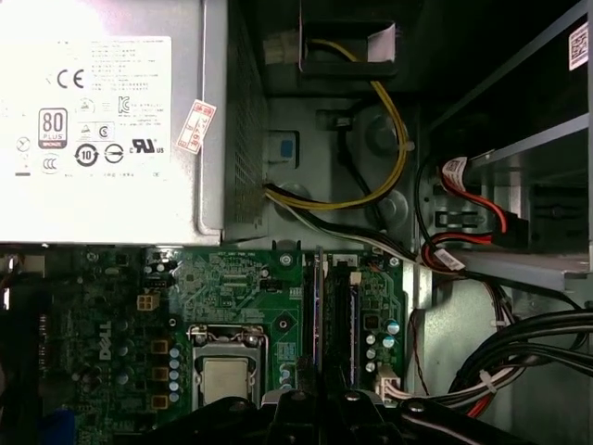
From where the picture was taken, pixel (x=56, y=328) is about 24.8 cm away.
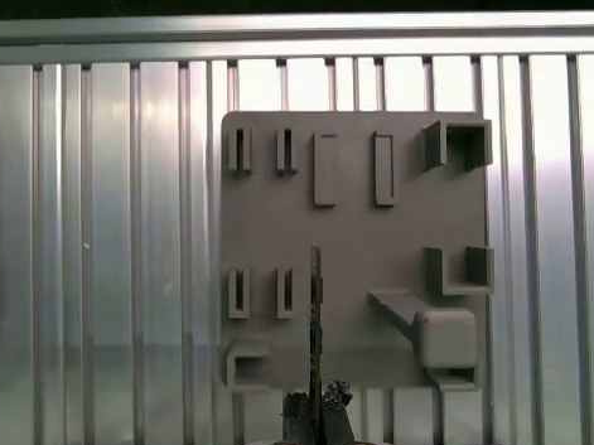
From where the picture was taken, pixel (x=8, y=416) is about 39.0 cm away.
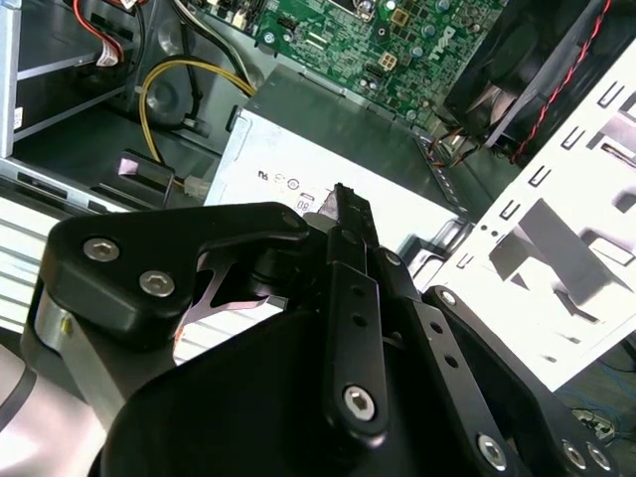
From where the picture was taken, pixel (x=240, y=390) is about 6.6 cm away.
